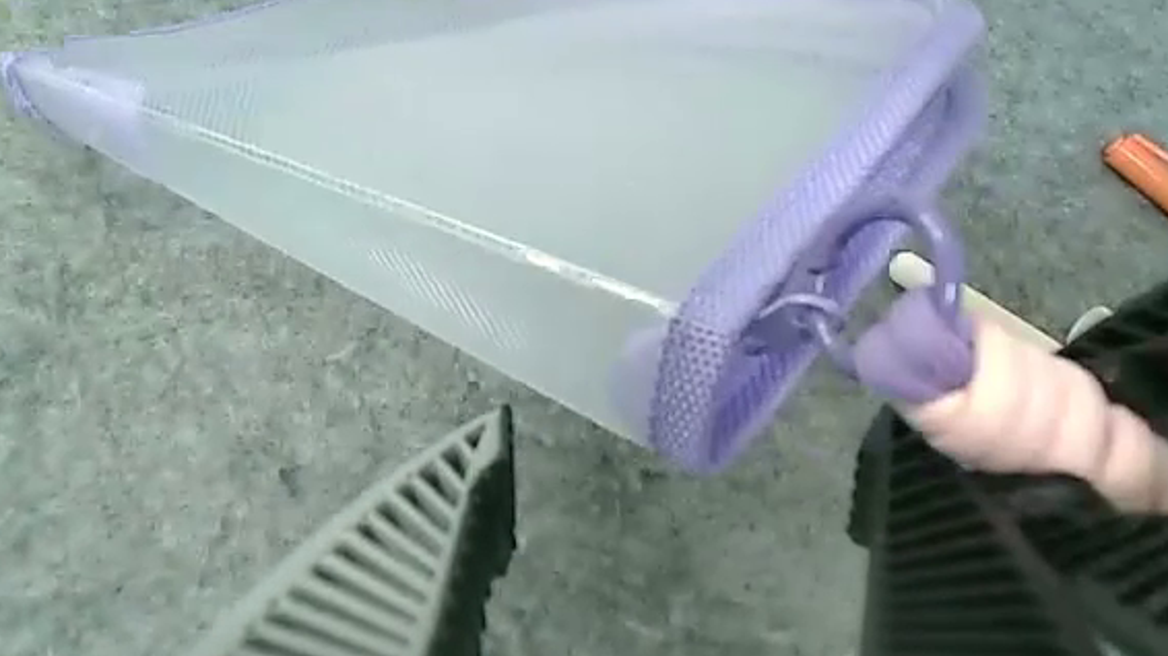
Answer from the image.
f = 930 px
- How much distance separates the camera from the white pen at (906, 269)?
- 0.315 m
